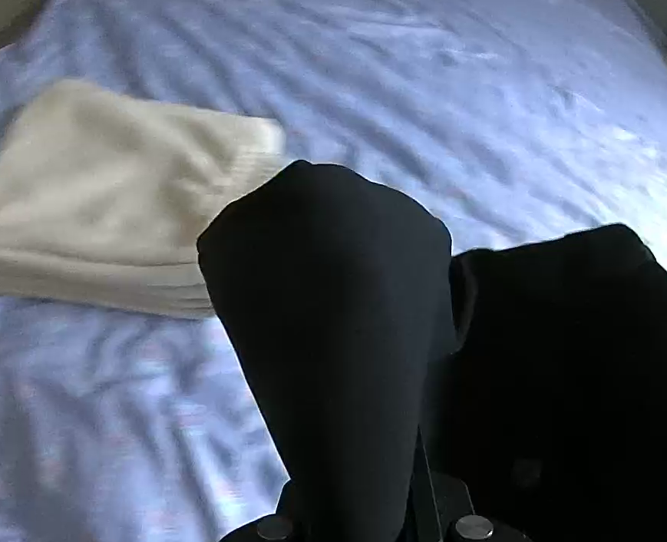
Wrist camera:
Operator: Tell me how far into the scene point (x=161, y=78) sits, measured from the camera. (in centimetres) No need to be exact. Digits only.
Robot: 54
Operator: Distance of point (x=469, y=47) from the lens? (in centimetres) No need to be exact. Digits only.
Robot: 75
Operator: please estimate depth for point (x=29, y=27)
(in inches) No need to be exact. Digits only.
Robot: 23
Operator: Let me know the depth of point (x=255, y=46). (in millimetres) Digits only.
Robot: 608
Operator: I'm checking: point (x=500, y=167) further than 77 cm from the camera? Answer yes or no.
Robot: no
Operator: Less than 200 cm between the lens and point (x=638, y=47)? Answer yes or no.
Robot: yes
